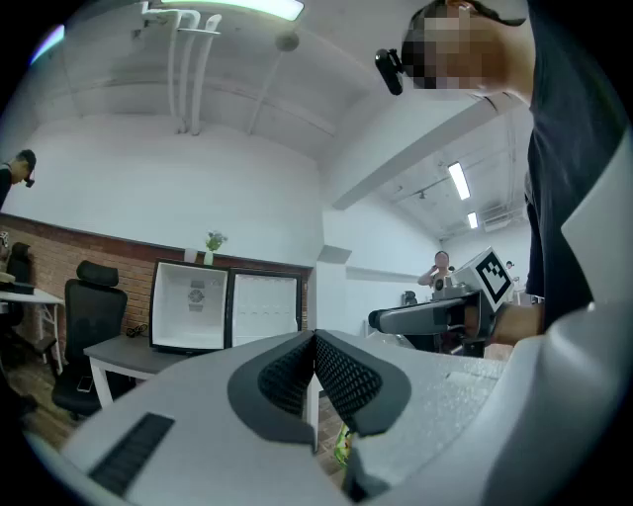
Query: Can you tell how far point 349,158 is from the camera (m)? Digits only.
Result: 1.56
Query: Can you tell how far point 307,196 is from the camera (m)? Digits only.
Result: 1.91
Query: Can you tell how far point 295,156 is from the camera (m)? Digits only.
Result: 2.01
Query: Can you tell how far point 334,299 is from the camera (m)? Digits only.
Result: 1.67
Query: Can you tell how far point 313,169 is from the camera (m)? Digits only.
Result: 2.12
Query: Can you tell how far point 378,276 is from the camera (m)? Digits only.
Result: 2.45
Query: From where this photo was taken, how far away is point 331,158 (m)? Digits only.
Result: 1.87
